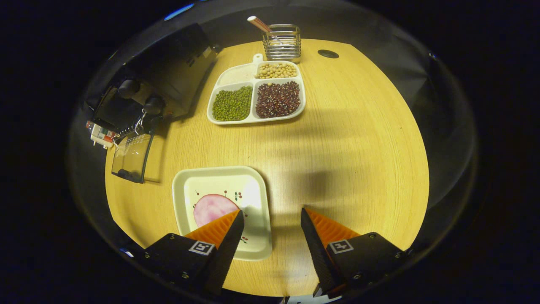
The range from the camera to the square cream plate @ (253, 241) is 14.8 cm.
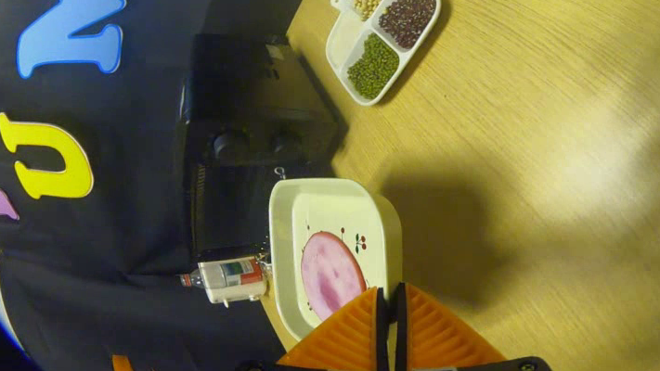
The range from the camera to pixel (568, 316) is 14.3 cm.
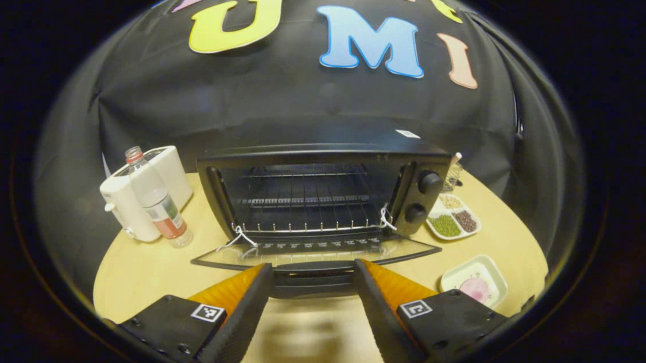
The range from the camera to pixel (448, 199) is 40.1 cm.
